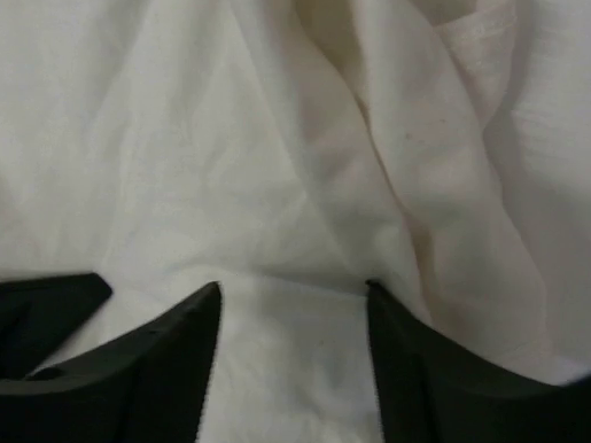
The spot at pixel (6, 127) to the spot at pixel (233, 401), how far, in centimetres? Tell me briefly.
Straight line: 19.9 cm.
The spot at pixel (356, 355) to the spot at pixel (549, 54), how far, in centimetres? Tell me briefly.
Straight line: 11.6 cm.
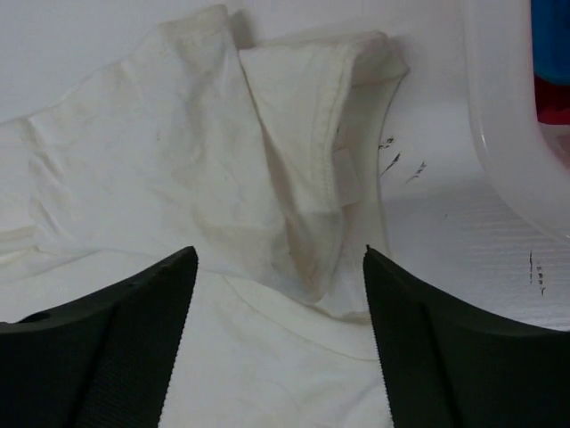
The spot at pixel (125, 58) to the spot at pixel (61, 176), how far, in centimetres? Tell me briefly.
Straight line: 10.2 cm.
The spot at pixel (71, 351) to the spot at pixel (49, 403), how far, in centimetres? Tell me briefly.
Straight line: 0.9 cm.
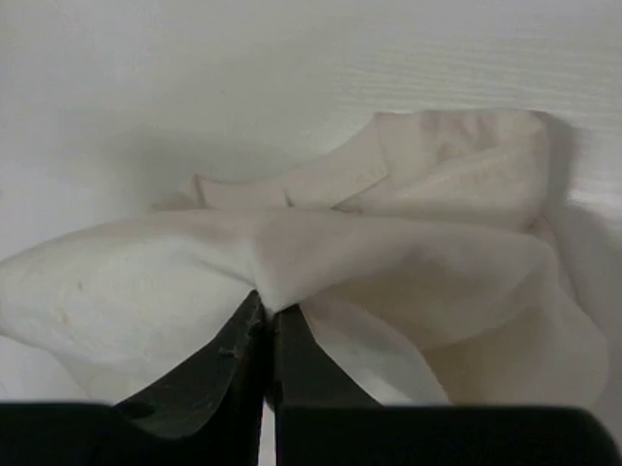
The spot at pixel (146, 410) to the spot at pixel (503, 168), how far, in centimetres? Tell me briefly.
Straight line: 20.6 cm.
The spot at pixel (302, 394) to the spot at pixel (12, 380), how far, in centimetres? Tell me briefly.
Straight line: 50.4 cm.
